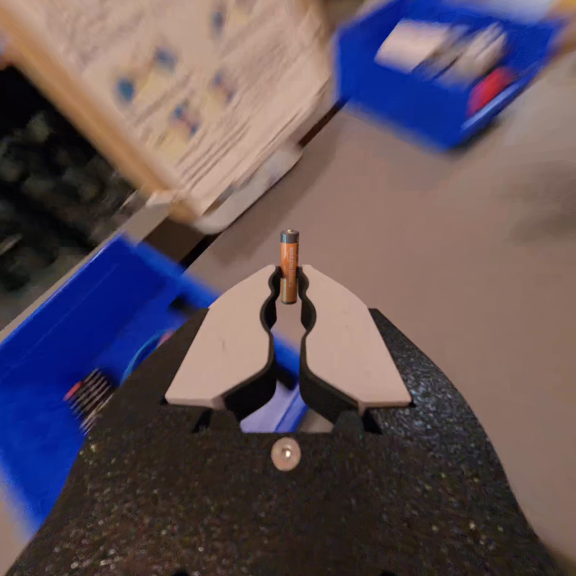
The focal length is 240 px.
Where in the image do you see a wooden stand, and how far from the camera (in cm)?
[101, 107], 21.7 cm

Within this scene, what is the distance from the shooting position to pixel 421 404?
6.2 centimetres

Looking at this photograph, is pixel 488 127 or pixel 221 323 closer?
pixel 221 323

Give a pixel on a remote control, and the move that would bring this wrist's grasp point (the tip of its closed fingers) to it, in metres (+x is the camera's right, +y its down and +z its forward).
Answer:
(90, 396), offset (-0.234, 0.139, 0.144)

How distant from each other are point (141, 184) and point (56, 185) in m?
1.921

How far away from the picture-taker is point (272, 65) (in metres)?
0.308

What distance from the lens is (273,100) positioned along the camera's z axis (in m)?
0.317

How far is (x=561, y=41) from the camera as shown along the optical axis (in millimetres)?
495

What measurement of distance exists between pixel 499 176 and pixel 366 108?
27.1 cm

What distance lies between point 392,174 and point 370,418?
450 millimetres

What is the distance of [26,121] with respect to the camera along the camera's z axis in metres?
1.222

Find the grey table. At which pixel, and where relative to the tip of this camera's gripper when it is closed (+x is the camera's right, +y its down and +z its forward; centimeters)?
(405, 249), offset (17.2, -4.6, 21.0)

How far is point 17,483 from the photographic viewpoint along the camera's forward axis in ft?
0.635

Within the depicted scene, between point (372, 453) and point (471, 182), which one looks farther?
point (471, 182)

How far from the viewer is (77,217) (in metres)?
1.495

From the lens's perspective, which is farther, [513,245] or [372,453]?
[513,245]

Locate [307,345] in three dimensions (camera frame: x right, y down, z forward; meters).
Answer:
(0.006, 0.019, 0.078)

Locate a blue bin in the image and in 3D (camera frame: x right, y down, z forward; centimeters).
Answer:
[62, 358], at (-28.1, 8.8, 30.1)

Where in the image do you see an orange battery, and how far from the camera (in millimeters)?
(289, 270), 131 millimeters

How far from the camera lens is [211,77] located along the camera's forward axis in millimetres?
268

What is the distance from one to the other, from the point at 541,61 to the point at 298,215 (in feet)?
1.533

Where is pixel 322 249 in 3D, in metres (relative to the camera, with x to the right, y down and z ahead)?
(0.053, -0.059, 0.372)
